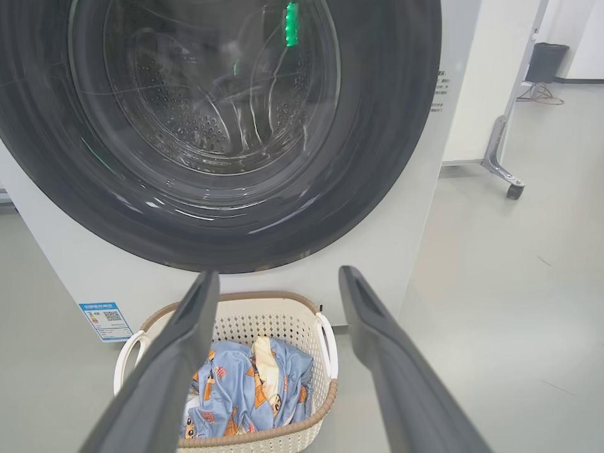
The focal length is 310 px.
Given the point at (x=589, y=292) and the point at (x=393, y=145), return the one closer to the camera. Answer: The point at (x=393, y=145).
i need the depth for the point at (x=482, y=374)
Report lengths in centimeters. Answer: 57.0 cm.
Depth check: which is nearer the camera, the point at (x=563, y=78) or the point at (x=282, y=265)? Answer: The point at (x=282, y=265).
